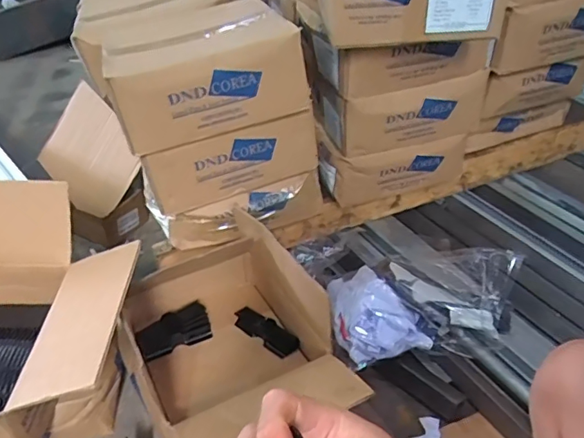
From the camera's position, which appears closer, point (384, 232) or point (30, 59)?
point (384, 232)

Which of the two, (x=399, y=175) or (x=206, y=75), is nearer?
(x=206, y=75)

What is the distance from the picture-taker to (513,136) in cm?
123.9

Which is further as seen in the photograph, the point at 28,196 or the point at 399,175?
the point at 399,175

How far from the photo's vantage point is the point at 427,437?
817mm

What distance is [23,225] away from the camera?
0.800 meters

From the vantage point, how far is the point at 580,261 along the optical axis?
1.084m

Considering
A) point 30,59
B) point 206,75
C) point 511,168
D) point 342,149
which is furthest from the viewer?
point 30,59

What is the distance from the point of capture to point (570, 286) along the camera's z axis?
3.408 ft

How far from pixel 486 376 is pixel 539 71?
64.9 cm

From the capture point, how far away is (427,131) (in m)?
1.029

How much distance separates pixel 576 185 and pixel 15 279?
1460mm

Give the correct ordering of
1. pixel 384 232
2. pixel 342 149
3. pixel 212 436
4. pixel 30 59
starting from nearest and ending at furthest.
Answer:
1. pixel 212 436
2. pixel 342 149
3. pixel 384 232
4. pixel 30 59

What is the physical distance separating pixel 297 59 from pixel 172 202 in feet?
1.080

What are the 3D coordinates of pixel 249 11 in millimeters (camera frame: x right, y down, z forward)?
(-74, -363, 888)

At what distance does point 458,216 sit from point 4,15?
1.900 metres

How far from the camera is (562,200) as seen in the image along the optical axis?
48.50 inches

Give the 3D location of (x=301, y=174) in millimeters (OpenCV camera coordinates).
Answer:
(17, -85, 965)

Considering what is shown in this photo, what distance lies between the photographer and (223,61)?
2.526 feet

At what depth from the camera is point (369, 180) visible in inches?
41.64

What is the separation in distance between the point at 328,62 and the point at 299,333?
19.50 inches

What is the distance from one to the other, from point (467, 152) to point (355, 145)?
1.170 ft

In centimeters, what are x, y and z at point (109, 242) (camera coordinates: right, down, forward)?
(-44.6, 5.8, 124.1)
